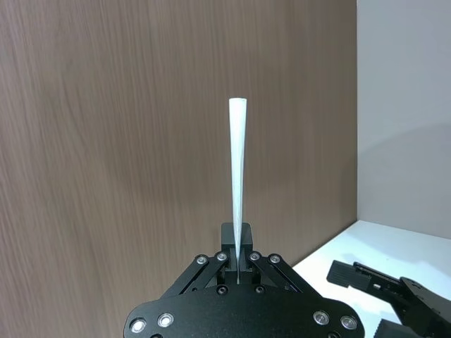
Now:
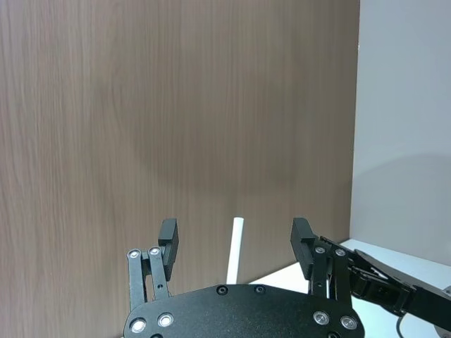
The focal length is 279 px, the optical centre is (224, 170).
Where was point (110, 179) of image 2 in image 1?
[80, 208]
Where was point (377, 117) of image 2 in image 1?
[382, 87]
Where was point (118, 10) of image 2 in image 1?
out of view
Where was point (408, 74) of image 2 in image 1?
[417, 34]
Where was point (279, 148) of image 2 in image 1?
[279, 136]
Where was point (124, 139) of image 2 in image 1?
[92, 155]
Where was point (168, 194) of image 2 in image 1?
[156, 211]
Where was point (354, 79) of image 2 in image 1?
[353, 45]
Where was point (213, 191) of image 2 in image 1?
[210, 197]
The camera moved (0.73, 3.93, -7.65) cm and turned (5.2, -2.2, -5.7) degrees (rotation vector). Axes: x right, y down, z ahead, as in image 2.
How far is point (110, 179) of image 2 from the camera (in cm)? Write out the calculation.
Match in image 1: (80, 208)
Lens distortion: small
Without the rotation = (80, 208) rotated by (-5.2, 2.2, 5.7) degrees = (87, 219)
Disparity in y = 219 - 179 = 40 px
Pixels from centre = 219 - 170 = 49 px
Depth = (focal length * move down - pixels from centre * move ahead) / disparity = (279 * 3.93 - 49 * (-7.65)) / 40 = (1096.47 - (-374.85)) / 40 = 1471.32 / 40 = 36.8 cm
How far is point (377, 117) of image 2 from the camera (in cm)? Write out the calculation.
Match in image 1: (382, 87)
Lens distortion: small
Without the rotation = (382, 87) rotated by (-5.2, 2.2, 5.7) degrees = (399, 129)
Disparity in x = 399 - 377 = 22 px
Pixels from centre = 399 - 224 = 175 px
Depth = (focal length * move right - pixels from centre * move ahead) / disparity = (279 * 0.73 - 175 * (-7.65)) / 22 = (203.67 - (-1338.75)) / 22 = 1542.42 / 22 = 70.1 cm
